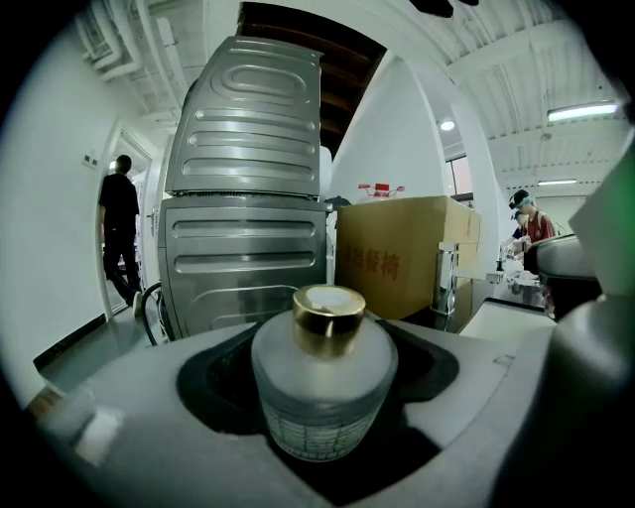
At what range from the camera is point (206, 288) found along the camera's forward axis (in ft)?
1.138

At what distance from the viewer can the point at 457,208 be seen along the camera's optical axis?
35.6 centimetres

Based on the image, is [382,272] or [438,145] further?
[438,145]

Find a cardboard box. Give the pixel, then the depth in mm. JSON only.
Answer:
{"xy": [397, 253], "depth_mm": 466}

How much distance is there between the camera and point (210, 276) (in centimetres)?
35.1

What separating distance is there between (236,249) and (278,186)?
21.6 centimetres

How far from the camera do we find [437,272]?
30.4 centimetres

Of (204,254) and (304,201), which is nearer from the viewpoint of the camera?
(204,254)

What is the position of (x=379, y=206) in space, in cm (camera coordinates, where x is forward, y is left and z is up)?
(53.0, -22.3, 16.4)

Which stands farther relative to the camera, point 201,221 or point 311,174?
point 311,174

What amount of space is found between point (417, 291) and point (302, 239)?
1.275 ft

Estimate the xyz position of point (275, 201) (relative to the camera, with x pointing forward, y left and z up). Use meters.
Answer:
(0.408, 0.128, 0.139)

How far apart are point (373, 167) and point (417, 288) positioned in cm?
125.1

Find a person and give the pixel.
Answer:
(120, 234)

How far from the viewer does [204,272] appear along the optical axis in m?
0.344

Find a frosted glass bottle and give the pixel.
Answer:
(323,397)

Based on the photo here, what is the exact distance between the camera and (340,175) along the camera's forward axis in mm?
1780

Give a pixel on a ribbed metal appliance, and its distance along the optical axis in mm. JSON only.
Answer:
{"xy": [244, 198], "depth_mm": 373}

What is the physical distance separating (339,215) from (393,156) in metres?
0.804

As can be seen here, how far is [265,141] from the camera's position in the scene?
0.376 metres

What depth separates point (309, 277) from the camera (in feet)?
1.545
